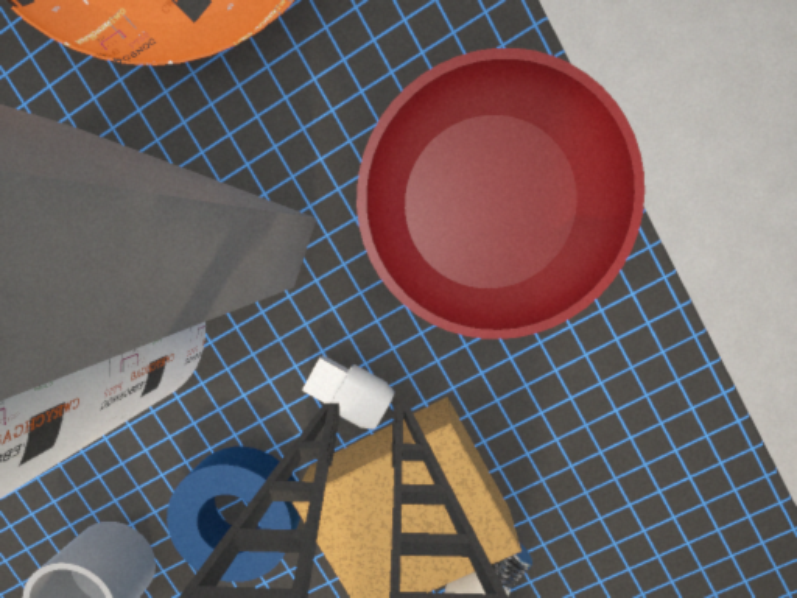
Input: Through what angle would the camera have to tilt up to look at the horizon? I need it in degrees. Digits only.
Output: 81
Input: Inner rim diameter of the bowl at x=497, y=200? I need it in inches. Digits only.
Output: 4.1
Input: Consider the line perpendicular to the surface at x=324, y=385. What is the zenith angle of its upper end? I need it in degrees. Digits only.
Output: 0
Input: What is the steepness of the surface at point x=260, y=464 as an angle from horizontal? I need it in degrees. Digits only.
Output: 90
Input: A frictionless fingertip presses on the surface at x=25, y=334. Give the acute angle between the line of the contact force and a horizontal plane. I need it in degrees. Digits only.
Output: 0
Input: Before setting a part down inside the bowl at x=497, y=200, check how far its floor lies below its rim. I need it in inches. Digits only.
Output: 0.9
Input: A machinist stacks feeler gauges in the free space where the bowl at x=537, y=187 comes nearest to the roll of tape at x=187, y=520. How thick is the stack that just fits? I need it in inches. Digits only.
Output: 4.3
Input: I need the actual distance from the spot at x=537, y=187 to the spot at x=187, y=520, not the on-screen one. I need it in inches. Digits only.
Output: 9.1
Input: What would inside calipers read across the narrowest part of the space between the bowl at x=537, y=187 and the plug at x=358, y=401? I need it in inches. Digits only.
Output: 1.7
